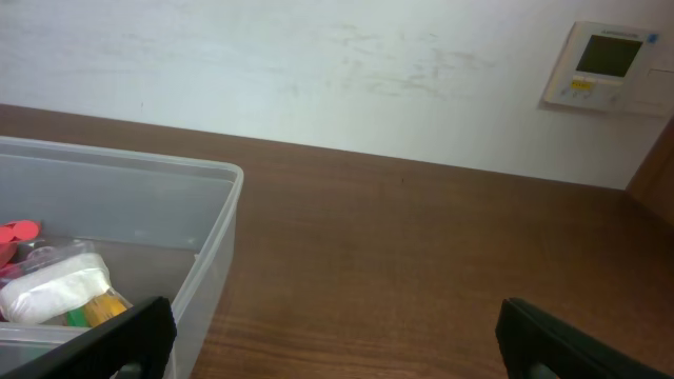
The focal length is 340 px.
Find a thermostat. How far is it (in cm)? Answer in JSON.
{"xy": [605, 58], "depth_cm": 51.8}
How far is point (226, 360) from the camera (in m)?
0.26
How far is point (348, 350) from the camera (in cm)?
28.0
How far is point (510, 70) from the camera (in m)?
0.55
